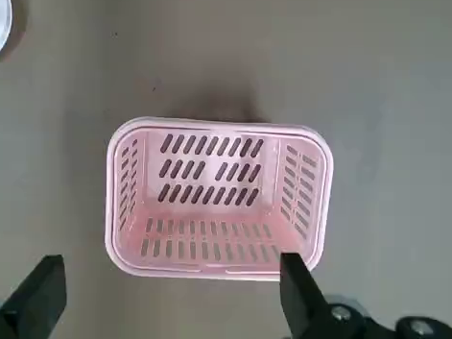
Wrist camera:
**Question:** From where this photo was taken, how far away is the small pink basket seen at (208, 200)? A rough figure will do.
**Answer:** 62 cm

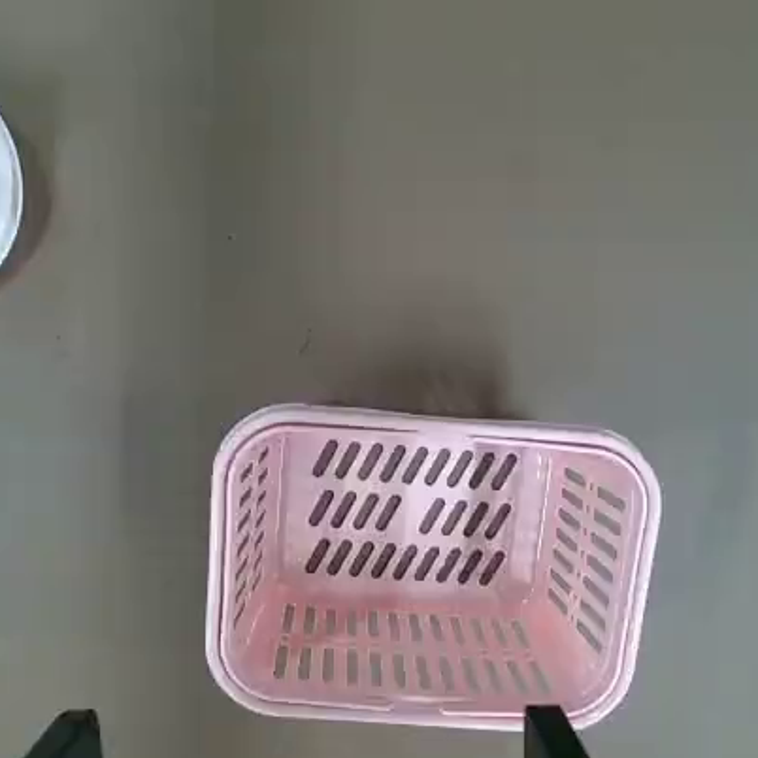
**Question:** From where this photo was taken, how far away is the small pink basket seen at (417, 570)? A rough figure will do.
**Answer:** 61 cm

